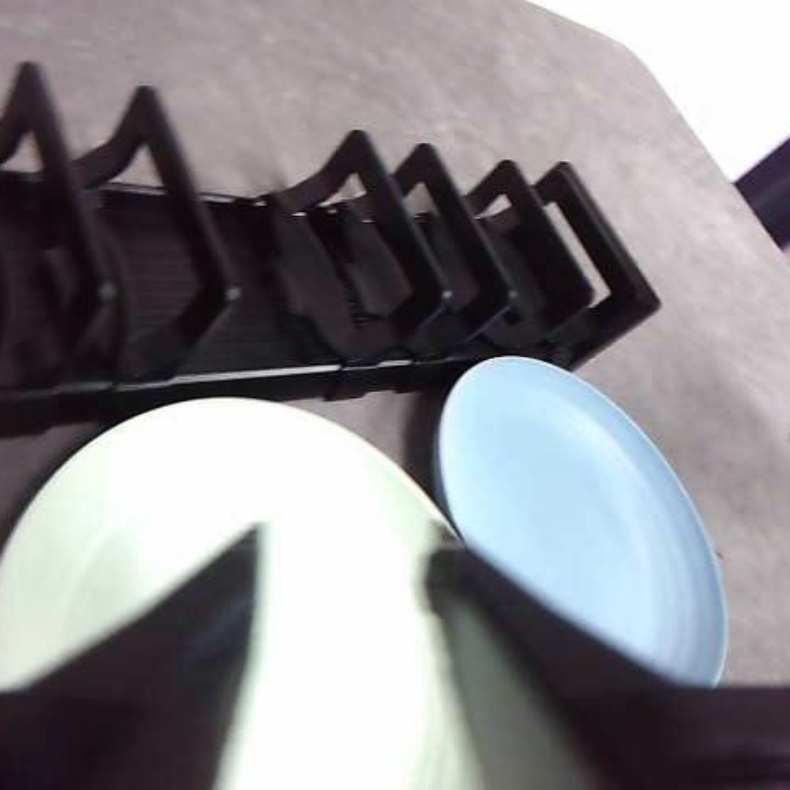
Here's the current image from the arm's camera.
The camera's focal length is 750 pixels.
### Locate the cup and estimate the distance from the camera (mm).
No cup in this image

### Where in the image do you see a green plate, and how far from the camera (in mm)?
(206, 576), 108 millimeters

